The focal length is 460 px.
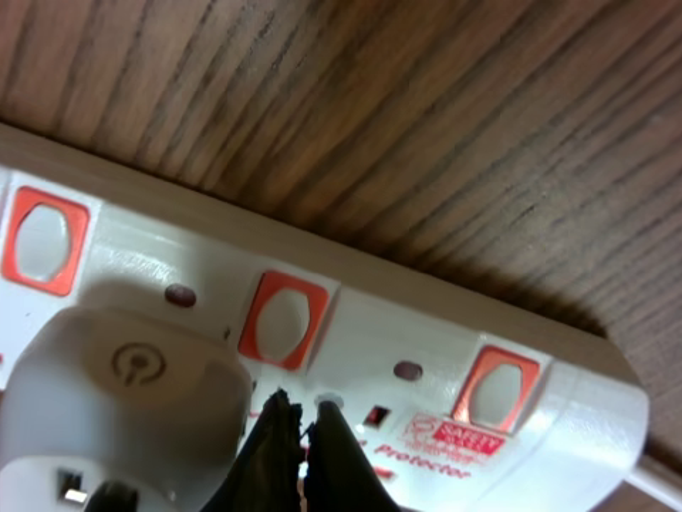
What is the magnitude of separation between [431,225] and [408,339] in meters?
0.030

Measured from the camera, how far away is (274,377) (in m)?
0.114

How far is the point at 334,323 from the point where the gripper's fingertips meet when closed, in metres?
0.024

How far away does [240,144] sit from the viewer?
0.110 metres

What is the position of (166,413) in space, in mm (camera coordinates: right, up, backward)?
(-32, -28, -82)

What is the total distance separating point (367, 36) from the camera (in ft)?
0.320

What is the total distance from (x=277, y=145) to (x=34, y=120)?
60 mm

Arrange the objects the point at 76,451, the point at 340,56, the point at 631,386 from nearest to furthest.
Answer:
the point at 76,451 < the point at 340,56 < the point at 631,386

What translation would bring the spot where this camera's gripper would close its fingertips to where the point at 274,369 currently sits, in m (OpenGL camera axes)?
(-0.011, 0.007, -0.019)

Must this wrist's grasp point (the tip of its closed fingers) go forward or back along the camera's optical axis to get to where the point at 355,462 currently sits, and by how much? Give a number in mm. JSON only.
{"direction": "back", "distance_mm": 28}

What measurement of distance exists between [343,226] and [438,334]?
0.036m

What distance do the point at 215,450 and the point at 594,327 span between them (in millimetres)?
110

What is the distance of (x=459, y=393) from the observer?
11.7 centimetres

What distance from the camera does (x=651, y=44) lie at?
9.7 centimetres

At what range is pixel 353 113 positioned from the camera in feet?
0.348

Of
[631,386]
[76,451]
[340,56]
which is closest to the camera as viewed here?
[76,451]

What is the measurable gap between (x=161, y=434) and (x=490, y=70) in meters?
0.099

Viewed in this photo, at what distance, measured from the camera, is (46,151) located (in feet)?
0.341

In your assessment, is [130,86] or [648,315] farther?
[648,315]

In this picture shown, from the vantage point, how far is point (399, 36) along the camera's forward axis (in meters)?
0.097

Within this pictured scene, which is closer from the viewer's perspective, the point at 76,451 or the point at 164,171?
the point at 76,451

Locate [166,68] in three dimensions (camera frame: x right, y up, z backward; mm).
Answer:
(-40, 43, -102)

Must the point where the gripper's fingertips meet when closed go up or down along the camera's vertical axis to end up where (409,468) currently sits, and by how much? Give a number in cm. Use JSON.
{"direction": "down", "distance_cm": 2.6}

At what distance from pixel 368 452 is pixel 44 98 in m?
0.124

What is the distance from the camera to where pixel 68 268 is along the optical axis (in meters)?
0.101

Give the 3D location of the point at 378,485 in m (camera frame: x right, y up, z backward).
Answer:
(0.005, -0.030, -0.061)

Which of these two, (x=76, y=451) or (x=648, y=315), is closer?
(x=76, y=451)
